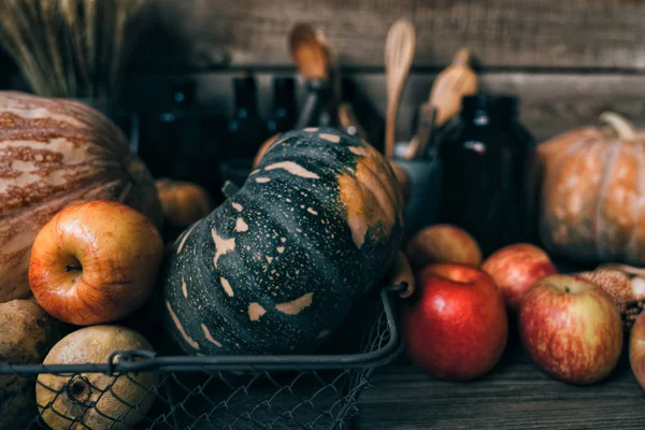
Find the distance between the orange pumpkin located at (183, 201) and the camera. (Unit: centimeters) I'd say 61.2 centimeters.
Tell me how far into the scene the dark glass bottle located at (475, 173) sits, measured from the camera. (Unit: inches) I'd say 26.7 inches.
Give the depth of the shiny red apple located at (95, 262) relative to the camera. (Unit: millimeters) 441 millimeters or so.
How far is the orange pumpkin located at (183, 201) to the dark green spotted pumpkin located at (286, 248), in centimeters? My estimate is 20.9 centimeters.
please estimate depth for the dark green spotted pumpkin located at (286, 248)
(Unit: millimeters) Roughly 434 millimeters from the viewpoint.
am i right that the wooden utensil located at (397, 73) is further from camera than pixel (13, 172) Yep
